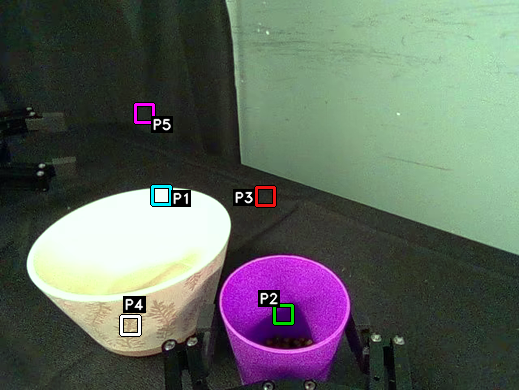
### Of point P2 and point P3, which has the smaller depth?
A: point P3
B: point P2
B

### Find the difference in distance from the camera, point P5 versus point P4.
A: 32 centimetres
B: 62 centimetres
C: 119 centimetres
B

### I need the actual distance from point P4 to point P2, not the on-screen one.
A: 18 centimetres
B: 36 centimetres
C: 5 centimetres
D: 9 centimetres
D

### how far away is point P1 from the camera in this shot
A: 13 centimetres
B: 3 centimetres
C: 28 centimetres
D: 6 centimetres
C

